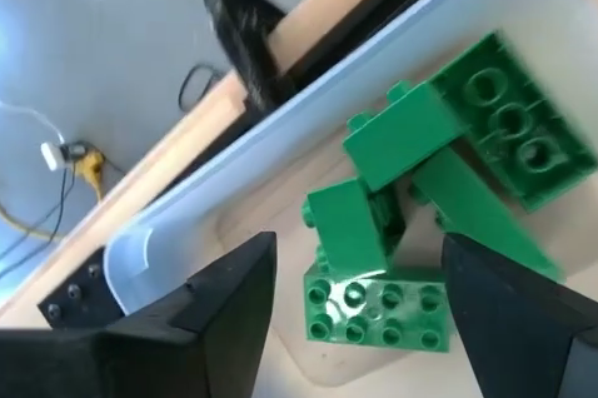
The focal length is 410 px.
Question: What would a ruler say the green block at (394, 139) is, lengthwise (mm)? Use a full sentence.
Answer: The true length of the green block at (394, 139), not its pixel size, is 32 mm.

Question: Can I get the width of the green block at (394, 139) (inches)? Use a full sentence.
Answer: The real width of the green block at (394, 139) is roughly 0.7 in.

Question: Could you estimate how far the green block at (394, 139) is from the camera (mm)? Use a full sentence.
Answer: The green block at (394, 139) sits 122 mm from the camera.

